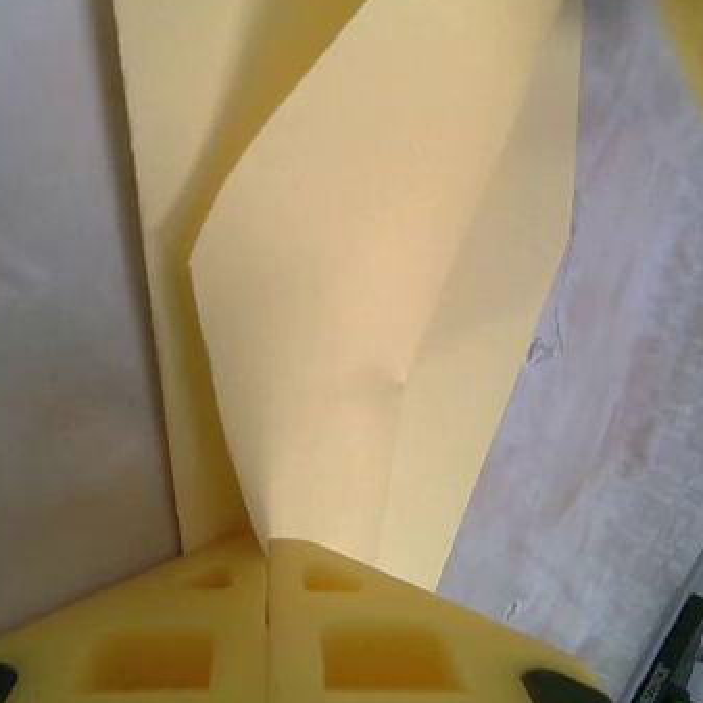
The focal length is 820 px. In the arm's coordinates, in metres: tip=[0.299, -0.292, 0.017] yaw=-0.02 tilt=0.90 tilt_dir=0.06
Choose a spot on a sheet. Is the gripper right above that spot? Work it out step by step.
Sheet: pixel (338, 190)
Spot straight below the gripper: (239, 563)
Error right in the picture ≈ 0.017 m
Error up in the picture ≈ 0.042 m
Picture right, in the arm's axes = (cos(yaw), sin(yaw)) = (cos(-0.02), sin(-0.02)) = (1.000, -0.020)
Picture up, in the arm's axes = (-sin(yaw), cos(yaw)) = (0.020, 1.000)
Move = error right * picture right + error up * picture up = 0.017 * (1.000, -0.020) + 0.042 * (0.020, 1.000) = (0.018, 0.042) m
Target = tip + move = (0.299, -0.292) + (0.018, 0.042) = (0.317, -0.250) m
Length of the move = sqrt(0.018^2 + 0.042^2) = 0.046 m
Lined up (within 0.02 m)? 0.046 >= 0.02, so no
